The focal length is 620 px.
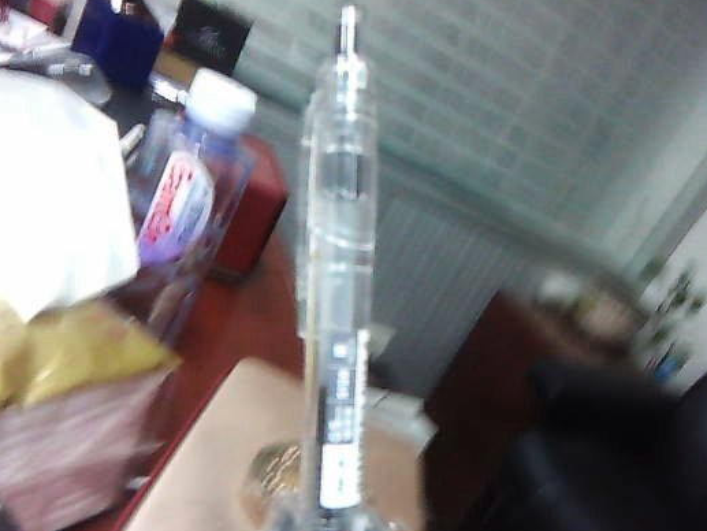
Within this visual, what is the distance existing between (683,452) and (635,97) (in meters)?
0.858

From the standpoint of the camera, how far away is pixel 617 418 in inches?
48.24

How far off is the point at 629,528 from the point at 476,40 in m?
1.022

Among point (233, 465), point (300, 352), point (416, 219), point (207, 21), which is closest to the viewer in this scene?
point (233, 465)

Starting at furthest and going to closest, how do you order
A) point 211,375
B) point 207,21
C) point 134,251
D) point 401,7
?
1. point 401,7
2. point 207,21
3. point 211,375
4. point 134,251

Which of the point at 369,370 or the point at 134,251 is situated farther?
the point at 369,370

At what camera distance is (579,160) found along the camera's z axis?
158.6 cm

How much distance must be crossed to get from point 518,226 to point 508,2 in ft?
1.720

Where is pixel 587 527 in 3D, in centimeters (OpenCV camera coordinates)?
(37.9, 42.5, 97.9)

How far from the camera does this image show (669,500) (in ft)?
3.935

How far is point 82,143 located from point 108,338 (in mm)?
78

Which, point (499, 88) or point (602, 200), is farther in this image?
point (602, 200)

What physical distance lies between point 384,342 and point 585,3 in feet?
3.037

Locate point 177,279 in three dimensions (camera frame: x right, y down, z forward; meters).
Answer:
(-0.094, 0.008, 0.337)

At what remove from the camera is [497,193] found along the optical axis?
156.0 cm

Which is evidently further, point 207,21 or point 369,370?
point 369,370

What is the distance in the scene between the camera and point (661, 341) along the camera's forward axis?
5.186 feet

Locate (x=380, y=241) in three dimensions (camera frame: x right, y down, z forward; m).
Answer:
(0.065, -0.057, 1.479)

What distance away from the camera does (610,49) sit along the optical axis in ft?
4.831

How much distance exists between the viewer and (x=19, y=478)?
0.220 m

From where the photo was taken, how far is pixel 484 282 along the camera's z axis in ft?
5.293

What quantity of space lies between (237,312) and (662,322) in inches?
55.64

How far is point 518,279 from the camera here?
1.640m
